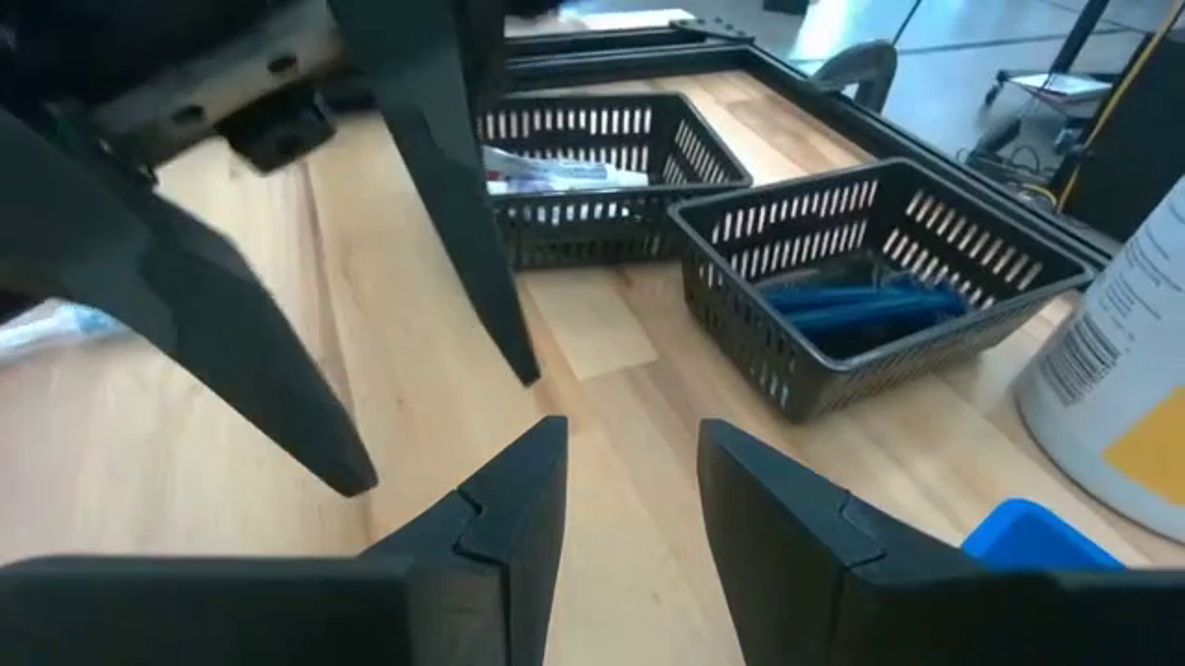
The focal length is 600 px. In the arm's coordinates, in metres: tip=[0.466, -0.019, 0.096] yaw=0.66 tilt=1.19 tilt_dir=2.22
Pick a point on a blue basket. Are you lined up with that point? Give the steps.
Blue basket: pixel (1022, 539)
Spot straight below the gripper: (606, 660)
Error right in the picture ≈ 0.112 m
Error up in the picture ≈ 0.016 m
Picture right, in the arm's axes = (cos(yaw), sin(yaw)) = (cos(0.66), sin(0.66)) = (0.790, 0.613)
Picture up, in the arm's axes = (-sin(yaw), cos(yaw)) = (-0.613, 0.790)
Move = error right * picture right + error up * picture up = 0.112 * (0.790, 0.613) + 0.016 * (-0.613, 0.790) = (0.079, 0.081) m
Goal = tip + move = (0.466, -0.019) + (0.079, 0.081) = (0.545, 0.062) m
Distance to move = sqrt(0.079^2 + 0.081^2) = 0.113 m
Lined up (within 0.02 m)? 0.113 >= 0.02, so no
